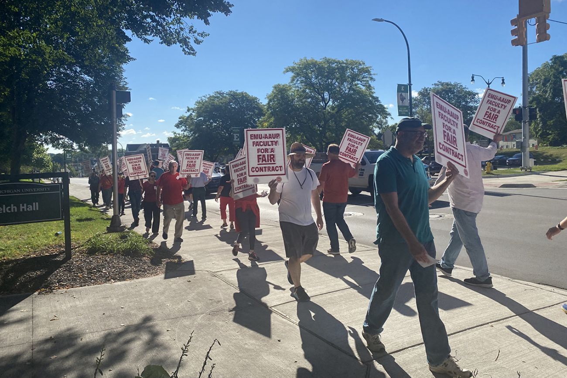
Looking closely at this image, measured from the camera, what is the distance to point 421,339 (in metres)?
3.96

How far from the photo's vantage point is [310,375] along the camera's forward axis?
11.0 ft

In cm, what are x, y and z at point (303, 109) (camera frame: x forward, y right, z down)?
(5191, 233, -917)

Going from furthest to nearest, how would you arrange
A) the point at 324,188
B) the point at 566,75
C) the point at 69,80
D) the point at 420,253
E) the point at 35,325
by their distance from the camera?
1. the point at 566,75
2. the point at 69,80
3. the point at 324,188
4. the point at 35,325
5. the point at 420,253

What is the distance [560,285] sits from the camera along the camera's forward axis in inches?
217

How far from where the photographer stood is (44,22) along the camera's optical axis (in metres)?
9.82

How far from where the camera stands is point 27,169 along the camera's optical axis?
73125mm

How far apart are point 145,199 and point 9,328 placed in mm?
7314

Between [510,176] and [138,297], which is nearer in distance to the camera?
[138,297]

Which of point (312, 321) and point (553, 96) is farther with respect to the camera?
point (553, 96)

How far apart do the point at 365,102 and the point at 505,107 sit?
46664 millimetres

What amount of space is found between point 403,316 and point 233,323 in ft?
5.58

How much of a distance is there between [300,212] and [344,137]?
4.84m

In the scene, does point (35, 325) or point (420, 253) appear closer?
point (420, 253)

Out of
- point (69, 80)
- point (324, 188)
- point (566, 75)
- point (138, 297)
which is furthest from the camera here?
point (566, 75)

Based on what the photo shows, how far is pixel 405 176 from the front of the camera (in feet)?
11.2

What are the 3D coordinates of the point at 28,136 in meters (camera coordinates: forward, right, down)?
(30.19, -17.06, -3.50)

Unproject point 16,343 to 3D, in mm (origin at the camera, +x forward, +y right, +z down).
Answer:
(3980, -2349, 1364)

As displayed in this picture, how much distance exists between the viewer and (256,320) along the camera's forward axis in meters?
4.52

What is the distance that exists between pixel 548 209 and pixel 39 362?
12370 millimetres

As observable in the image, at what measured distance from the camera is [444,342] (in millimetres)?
3250

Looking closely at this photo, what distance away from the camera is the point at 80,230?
1127cm

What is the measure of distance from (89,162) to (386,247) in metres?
30.2
